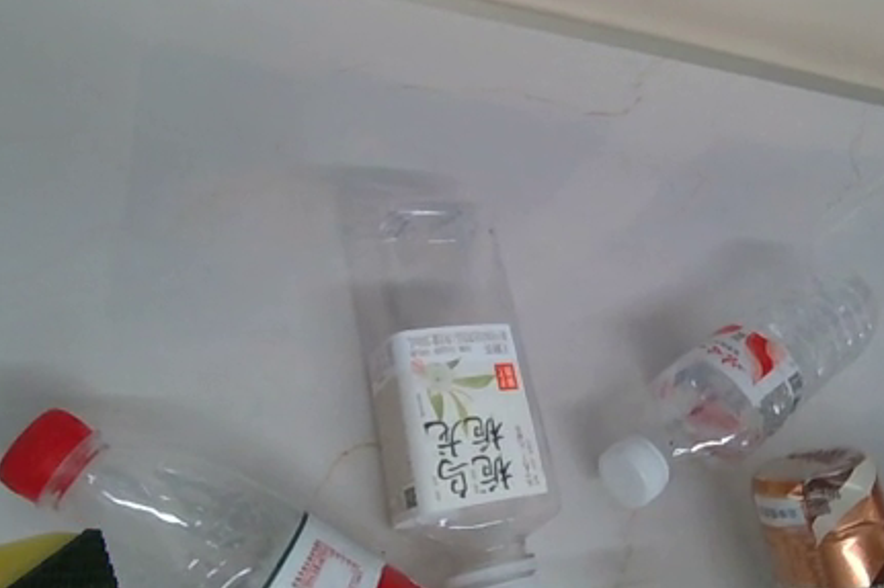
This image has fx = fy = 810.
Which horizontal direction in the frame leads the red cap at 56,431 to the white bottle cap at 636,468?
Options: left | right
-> right
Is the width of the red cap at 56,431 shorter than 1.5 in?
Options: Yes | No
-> Yes
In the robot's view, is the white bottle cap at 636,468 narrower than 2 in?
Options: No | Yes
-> Yes
